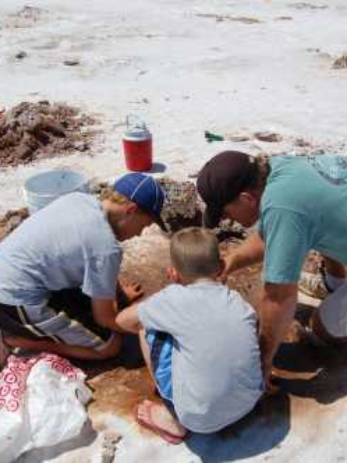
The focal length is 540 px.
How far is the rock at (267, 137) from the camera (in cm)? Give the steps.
Edge pixels: (253, 135), (282, 138)
True size ≈ 32.5 cm
Size in the image = √((282 − 253)² + (138 − 135)²) = 29 px
Depth = focal length × true size / size in the image = 540 × 32.5 / 29 = 605.2 cm
